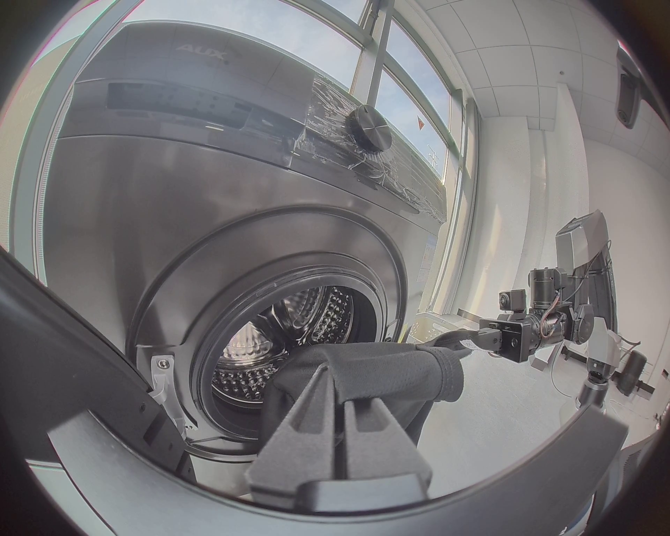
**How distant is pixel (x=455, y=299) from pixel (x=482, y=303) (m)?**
0.35 m

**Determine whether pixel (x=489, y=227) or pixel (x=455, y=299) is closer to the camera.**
Pixel (x=489, y=227)

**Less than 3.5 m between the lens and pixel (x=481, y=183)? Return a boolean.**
True

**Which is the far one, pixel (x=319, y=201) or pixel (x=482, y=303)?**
Pixel (x=482, y=303)

